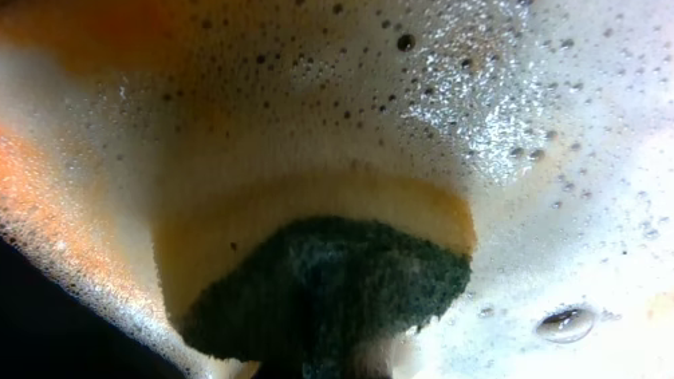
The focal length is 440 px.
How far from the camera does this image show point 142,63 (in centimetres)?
6.4

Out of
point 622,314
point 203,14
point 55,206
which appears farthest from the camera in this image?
point 622,314

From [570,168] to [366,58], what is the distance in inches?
1.73

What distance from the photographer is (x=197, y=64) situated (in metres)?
0.06

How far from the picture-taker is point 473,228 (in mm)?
89

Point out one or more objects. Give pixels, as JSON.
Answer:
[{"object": "sponge", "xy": [323, 276]}]

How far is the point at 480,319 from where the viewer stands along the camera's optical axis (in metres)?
0.11

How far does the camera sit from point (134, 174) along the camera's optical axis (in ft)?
0.25

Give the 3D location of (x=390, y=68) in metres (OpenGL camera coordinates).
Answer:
(0.008, 0.018, -0.066)

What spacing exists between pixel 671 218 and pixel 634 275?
0.02 m

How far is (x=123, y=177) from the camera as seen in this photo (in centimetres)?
7.8

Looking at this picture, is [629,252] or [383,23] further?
[629,252]

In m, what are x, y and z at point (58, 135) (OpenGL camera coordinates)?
(-0.047, 0.009, -0.071)

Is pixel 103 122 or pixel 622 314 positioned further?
pixel 622 314

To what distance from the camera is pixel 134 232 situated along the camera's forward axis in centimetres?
8.7

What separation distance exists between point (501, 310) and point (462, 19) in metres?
0.08

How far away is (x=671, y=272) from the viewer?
0.10 meters
